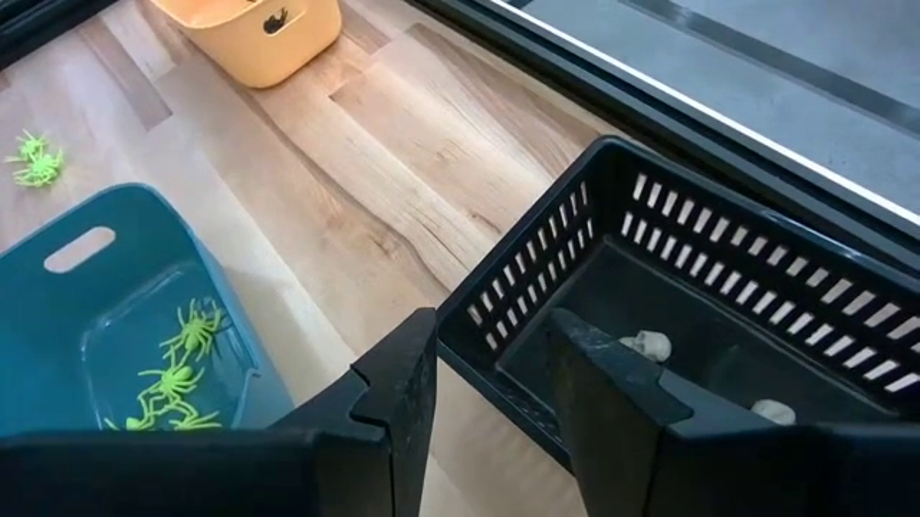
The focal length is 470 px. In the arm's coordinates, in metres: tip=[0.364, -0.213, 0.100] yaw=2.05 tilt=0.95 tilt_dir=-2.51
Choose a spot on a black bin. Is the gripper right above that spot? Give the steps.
Black bin: pixel (748, 323)
Going straight down, the gripper lands at: (523, 397)
Offset right in the picture ≈ 0.090 m
Offset up in the picture ≈ 0.035 m
Picture right, in the arm's axes = (cos(yaw), sin(yaw)) = (cos(2.05), sin(2.05)) = (-0.461, 0.887)
Picture up, in the arm's axes = (-sin(yaw), cos(yaw)) = (-0.887, -0.461)
Move = offset right × picture right + offset up × picture up = 0.090 × (-0.461, 0.887) + 0.035 × (-0.887, -0.461) = (-0.073, 0.064) m
Target = tip + move = (0.364, -0.213) + (-0.073, 0.064) = (0.291, -0.149) m
Length of the move = √((-0.073)² + 0.064²) = 0.097 m
Lined up (within 0.02 m)? 0.097 ≥ 0.02, so no
